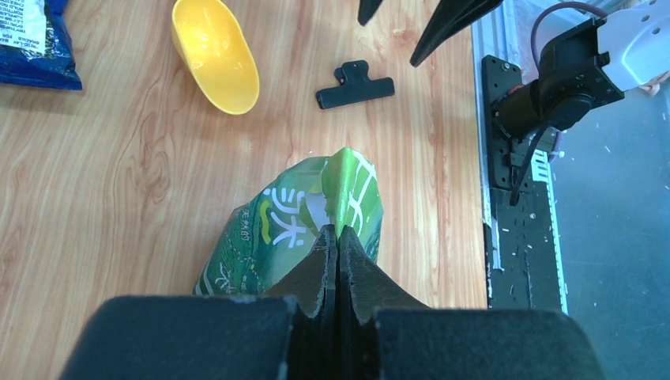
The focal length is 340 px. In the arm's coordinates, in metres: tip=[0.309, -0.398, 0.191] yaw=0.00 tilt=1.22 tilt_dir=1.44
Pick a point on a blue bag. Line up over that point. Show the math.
Blue bag: at (35, 43)
Where the gripper would land: (270, 267)
Error right in the image ≈ -0.183 m
Error up in the image ≈ 0.138 m
Image right, in the arm's axes = (cos(yaw), sin(yaw)) = (cos(0.00), sin(0.00)) = (1.000, 0.000)
Image up, in the arm's axes = (-sin(yaw), cos(yaw)) = (0.000, 1.000)
Move = error right × image right + error up × image up = -0.183 × (1.000, 0.000) + 0.138 × (0.000, 1.000) = (-0.183, 0.138) m
New position = tip + move = (0.309, -0.398) + (-0.183, 0.138) = (0.126, -0.260) m
Distance to move = √((-0.183)² + 0.138²) = 0.229 m
Lined up to begin with (within 0.02 m)? 0.229 ≥ 0.02, so no
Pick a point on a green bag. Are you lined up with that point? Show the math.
Green bag: at (324, 193)
Where the gripper would land: (270, 267)
Error right in the image ≈ -0.007 m (as if seen from straight overhead; perspective puts the point's pixel right of the landing spot)
Error up in the image ≈ 0.018 m
Image right, in the arm's axes = (cos(yaw), sin(yaw)) = (cos(0.00), sin(0.00)) = (1.000, 0.000)
Image up, in the arm's axes = (-sin(yaw), cos(yaw)) = (0.000, 1.000)
Move = error right × image right + error up × image up = -0.007 × (1.000, 0.000) + 0.018 × (0.000, 1.000) = (-0.007, 0.018) m
New position = tip + move = (0.309, -0.398) + (-0.007, 0.018) = (0.302, -0.380) m
Distance to move = √((-0.007)² + 0.018²) = 0.019 m
Lined up (within 0.02 m)? 0.019 < 0.02, so yes
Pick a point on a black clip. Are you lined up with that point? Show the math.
Black clip: at (356, 90)
Where the gripper would land: (270, 267)
Error right in the image ≈ 0.080 m
Error up in the image ≈ 0.199 m
Image right, in the arm's axes = (cos(yaw), sin(yaw)) = (cos(0.00), sin(0.00)) = (1.000, 0.000)
Image up, in the arm's axes = (-sin(yaw), cos(yaw)) = (0.000, 1.000)
Move = error right × image right + error up × image up = 0.080 × (1.000, 0.000) + 0.199 × (0.000, 1.000) = (0.080, 0.199) m
New position = tip + move = (0.309, -0.398) + (0.080, 0.199) = (0.389, -0.199) m
Distance to move = √(0.080² + 0.199²) = 0.214 m
Lined up (within 0.02 m)? 0.214 ≥ 0.02, so no
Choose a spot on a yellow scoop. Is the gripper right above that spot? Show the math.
Yellow scoop: at (208, 39)
Where the gripper would land: (270, 267)
Error right in the image ≈ -0.079 m
Error up in the image ≈ 0.204 m
Image right, in the arm's axes = (cos(yaw), sin(yaw)) = (cos(0.00), sin(0.00)) = (1.000, 0.000)
Image up, in the arm's axes = (-sin(yaw), cos(yaw)) = (0.000, 1.000)
Move = error right × image right + error up × image up = -0.079 × (1.000, 0.000) + 0.204 × (0.000, 1.000) = (-0.079, 0.204) m
New position = tip + move = (0.309, -0.398) + (-0.079, 0.204) = (0.230, -0.194) m
Distance to move = √((-0.079)² + 0.204²) = 0.219 m
Lined up (within 0.02 m)? 0.219 ≥ 0.02, so no
